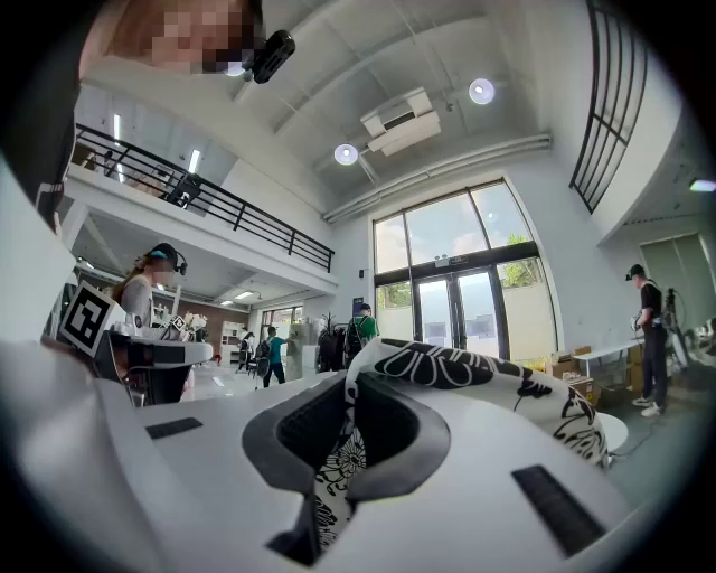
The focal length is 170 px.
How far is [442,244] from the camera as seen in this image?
325.1 cm

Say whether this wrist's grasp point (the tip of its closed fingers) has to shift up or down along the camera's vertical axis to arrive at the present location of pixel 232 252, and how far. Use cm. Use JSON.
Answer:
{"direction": "up", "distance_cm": 66.3}

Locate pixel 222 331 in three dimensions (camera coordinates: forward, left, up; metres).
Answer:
(5.750, 5.401, -1.708)

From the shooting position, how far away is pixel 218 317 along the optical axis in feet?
18.879

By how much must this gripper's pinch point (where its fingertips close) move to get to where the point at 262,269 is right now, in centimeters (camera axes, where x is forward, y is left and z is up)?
(268.5, 164.3, 42.4)

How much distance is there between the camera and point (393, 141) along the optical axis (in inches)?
110.69

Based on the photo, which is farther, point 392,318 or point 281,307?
point 281,307

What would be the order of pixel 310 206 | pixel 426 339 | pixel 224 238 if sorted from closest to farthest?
pixel 224 238 < pixel 426 339 < pixel 310 206

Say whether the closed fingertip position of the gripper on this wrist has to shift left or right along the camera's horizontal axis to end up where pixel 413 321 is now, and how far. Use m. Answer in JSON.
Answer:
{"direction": "right", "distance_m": 1.161}

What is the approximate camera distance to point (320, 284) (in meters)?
3.895

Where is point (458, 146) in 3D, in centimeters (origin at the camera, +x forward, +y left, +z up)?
(290.7, -244.6, 340.9)

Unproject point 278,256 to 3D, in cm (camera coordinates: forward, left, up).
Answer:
(301.8, 145.7, 62.8)

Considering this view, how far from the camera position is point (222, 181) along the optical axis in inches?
104.59

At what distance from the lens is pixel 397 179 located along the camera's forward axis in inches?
133.63

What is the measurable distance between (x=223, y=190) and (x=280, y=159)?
1.835 metres

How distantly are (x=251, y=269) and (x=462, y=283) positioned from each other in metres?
3.881

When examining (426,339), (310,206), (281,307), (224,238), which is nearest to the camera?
(224,238)

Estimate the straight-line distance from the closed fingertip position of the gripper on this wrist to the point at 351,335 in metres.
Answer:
2.282

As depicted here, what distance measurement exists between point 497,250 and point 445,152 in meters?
2.643

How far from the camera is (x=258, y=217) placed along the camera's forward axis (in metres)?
3.064

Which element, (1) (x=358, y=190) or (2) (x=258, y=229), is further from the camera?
(1) (x=358, y=190)

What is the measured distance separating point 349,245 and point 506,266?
3.544 m

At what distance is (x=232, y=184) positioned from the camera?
2616 mm

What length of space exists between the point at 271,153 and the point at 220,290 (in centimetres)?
431.4

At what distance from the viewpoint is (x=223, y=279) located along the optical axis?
12.462ft

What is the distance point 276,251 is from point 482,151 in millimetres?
4595

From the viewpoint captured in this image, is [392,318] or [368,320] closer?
[368,320]
